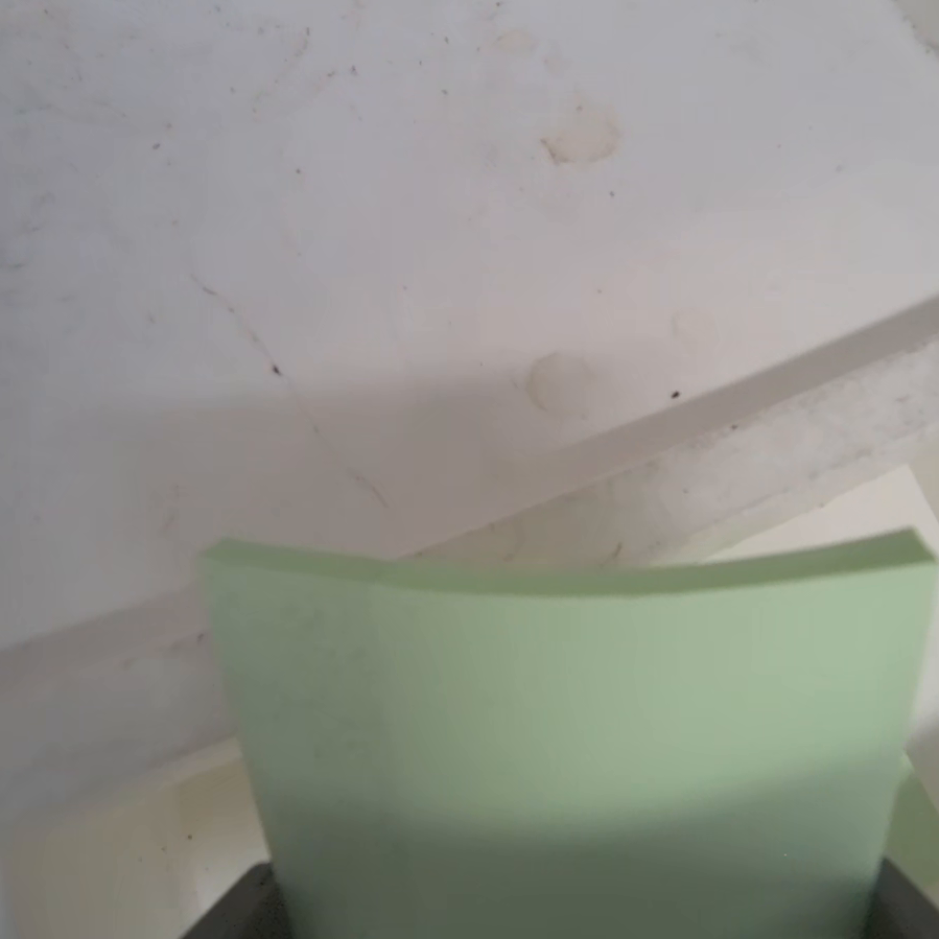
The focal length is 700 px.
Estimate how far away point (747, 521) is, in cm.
12.5
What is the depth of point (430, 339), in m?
0.135
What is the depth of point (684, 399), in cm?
13.8
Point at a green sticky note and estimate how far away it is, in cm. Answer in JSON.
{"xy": [574, 774], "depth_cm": 7.0}
